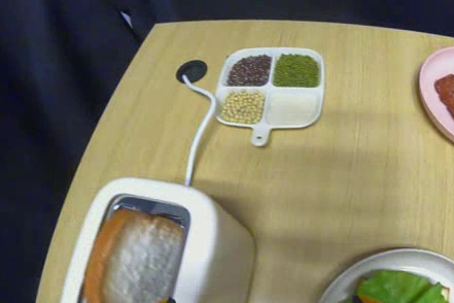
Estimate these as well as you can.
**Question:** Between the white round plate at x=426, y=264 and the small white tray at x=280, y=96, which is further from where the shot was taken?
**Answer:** the small white tray

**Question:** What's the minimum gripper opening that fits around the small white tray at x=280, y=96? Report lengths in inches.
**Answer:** approximately 6.4 inches

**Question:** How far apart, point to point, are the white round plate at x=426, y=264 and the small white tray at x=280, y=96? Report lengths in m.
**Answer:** approximately 0.333 meters

